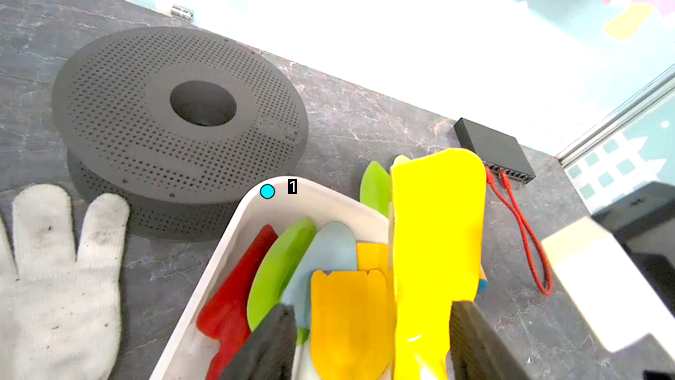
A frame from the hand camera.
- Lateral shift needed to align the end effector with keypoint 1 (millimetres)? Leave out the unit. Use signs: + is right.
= -84
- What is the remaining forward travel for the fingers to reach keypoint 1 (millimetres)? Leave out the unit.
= 151
